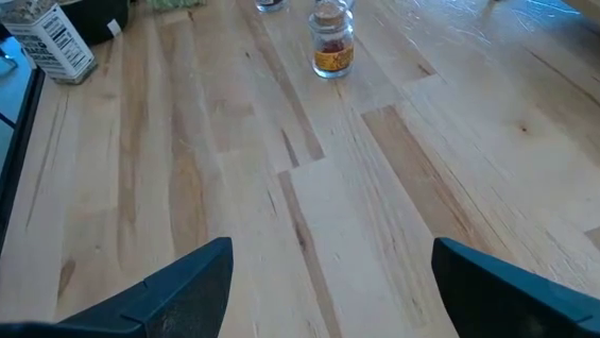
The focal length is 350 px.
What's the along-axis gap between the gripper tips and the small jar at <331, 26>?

roughly 9 inches

